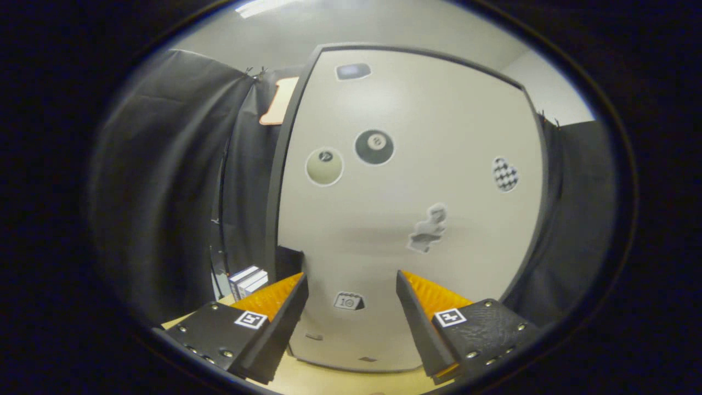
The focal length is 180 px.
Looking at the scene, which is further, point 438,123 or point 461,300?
point 438,123

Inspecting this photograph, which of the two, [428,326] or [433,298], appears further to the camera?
[433,298]

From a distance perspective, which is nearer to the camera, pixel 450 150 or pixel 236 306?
pixel 236 306

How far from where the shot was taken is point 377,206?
15.3 centimetres

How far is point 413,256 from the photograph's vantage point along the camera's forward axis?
14.9cm

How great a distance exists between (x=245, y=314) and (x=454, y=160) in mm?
198

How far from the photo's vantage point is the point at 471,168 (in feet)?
0.452

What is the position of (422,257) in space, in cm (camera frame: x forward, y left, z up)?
(14.7, -6.1, -5.4)

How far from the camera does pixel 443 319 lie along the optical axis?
61 millimetres

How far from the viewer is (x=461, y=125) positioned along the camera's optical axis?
13.6 centimetres

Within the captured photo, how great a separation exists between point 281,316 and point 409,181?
14.7 centimetres

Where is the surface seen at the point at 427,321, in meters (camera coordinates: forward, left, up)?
(0.066, -0.036, -0.067)

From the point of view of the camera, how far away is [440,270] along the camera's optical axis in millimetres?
144

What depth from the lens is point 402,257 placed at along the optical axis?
0.494ft

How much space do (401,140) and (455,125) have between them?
60 mm

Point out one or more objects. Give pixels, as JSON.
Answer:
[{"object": "calendar page", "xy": [349, 301]}, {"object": "black eight-ball sticker", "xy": [374, 146]}, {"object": "checkered sticker", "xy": [505, 174]}, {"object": "small dark rounded sticker", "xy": [353, 71]}, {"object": "pale cabinet door", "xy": [406, 219]}, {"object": "pale ball sticker", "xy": [324, 166]}]

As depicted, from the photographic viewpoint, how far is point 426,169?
0.145 m

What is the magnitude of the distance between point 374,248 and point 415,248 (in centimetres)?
3.7
